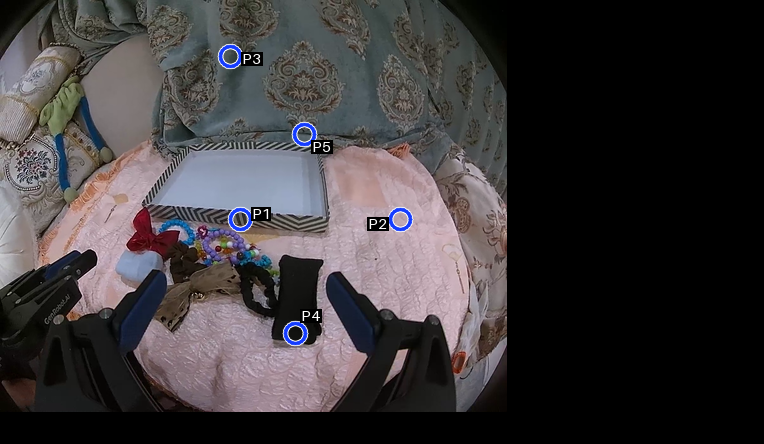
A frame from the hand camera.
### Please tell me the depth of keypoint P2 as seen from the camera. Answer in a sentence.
I'd say 267 mm.

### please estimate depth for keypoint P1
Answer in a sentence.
The depth is 296 mm.

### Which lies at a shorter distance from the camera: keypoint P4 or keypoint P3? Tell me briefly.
Keypoint P4, I think.

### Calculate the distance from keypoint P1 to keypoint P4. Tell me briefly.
~183 mm

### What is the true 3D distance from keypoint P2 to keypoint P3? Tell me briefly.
About 536 mm apart.

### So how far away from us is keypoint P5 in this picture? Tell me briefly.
Approximately 456 mm.

